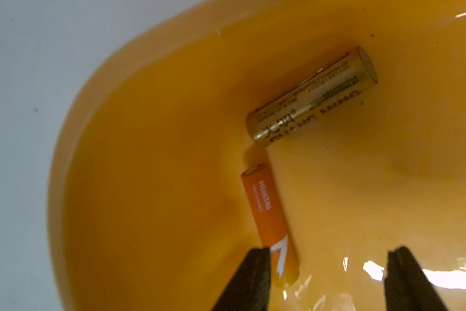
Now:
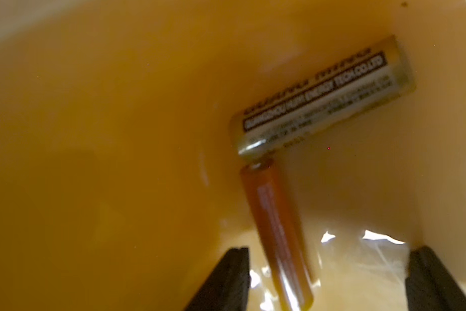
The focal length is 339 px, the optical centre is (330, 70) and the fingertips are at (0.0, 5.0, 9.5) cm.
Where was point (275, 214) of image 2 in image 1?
[267, 204]
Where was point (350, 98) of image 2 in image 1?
[328, 95]
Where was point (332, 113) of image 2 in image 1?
[315, 107]
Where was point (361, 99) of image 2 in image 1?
[336, 95]
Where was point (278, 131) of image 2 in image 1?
[278, 123]
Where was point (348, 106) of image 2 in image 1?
[326, 101]
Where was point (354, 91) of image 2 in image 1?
[331, 89]
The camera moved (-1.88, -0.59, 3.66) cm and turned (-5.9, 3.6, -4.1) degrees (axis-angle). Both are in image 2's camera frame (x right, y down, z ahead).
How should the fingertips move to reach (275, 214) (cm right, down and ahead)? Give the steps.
Match in image 1: (267, 204)
Lens distortion: small
Without the rotation = (267, 204) rotated by (5.9, -3.6, 4.1) degrees = (239, 161)
Disparity in y = 161 - 214 = -53 px
Pixels from centre = 161 - 70 = 91 px
Depth = (focal length * move down - pixels from centre * move ahead) / disparity = (339 * (-0.59) - 91 * 3.66) / (-53) = (-200.01 - 333.06) / (-53) = -533.07 / (-53) = 10.1 cm
Right of the camera ~ -1.6 cm
Down from the camera ~ 4.0 cm
From the fingertips = (right, down, depth) - fingertips = (-1.6, 4.0, 10.1) - (0.0, 5.0, 9.5) = (-1.6, -1.0, 0.6) cm
Between the fingers? maybe
